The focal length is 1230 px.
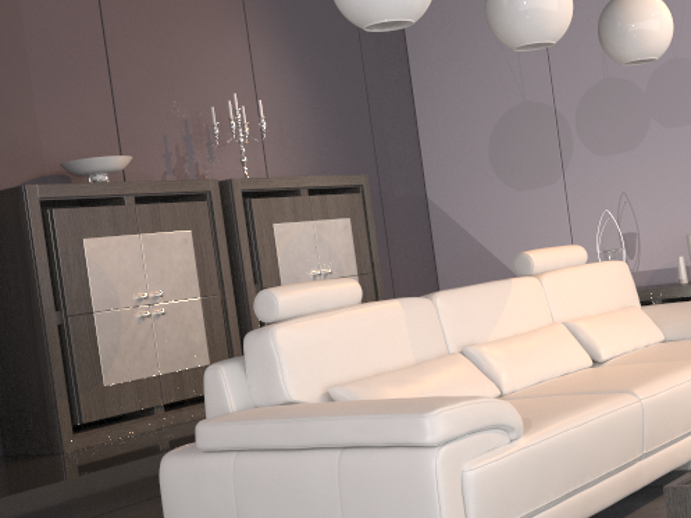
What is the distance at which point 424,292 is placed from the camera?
25.5 ft

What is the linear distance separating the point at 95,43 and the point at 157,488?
2.32 meters

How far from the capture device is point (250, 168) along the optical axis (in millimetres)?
6637

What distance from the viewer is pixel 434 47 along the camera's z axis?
776cm

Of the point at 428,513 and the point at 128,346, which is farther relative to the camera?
the point at 128,346

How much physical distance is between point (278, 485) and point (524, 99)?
15.4 feet

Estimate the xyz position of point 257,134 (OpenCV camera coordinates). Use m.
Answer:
(-0.46, -0.67, 6.71)

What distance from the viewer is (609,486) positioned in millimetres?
3494

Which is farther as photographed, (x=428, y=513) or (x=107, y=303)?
(x=107, y=303)

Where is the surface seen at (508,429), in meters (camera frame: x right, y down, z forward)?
(0.41, 0.43, 3.08)

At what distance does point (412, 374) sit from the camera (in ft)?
12.2

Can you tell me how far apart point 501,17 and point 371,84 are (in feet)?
11.3

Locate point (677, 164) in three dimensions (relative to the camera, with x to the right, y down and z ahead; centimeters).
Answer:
(187, -54, 681)

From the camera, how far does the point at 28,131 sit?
555 centimetres

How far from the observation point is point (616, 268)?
17.0 feet

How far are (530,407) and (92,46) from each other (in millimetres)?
3197

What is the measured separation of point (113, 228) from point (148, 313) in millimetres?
386

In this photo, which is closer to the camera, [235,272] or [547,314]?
[547,314]

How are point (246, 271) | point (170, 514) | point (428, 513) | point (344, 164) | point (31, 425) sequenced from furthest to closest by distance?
point (344, 164)
point (246, 271)
point (31, 425)
point (170, 514)
point (428, 513)

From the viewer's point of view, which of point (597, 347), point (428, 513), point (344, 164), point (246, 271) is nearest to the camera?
point (428, 513)

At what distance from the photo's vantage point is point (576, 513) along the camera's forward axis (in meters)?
3.32

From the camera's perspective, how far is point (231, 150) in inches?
257

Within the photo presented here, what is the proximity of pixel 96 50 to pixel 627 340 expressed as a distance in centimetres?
284
